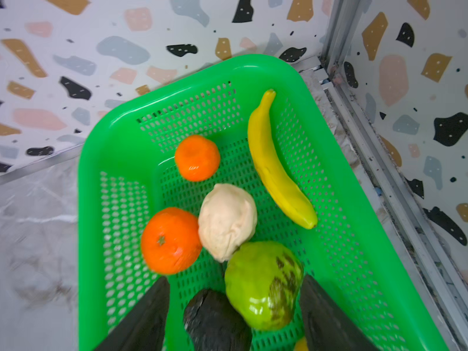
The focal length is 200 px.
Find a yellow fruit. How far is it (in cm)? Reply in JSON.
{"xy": [287, 195], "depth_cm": 23.7}
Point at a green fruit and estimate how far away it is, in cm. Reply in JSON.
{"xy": [263, 275], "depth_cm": 17.2}
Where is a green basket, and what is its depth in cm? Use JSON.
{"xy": [131, 182], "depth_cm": 26.9}
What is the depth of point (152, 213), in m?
0.28
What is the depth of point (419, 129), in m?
0.25
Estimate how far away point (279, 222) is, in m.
0.26
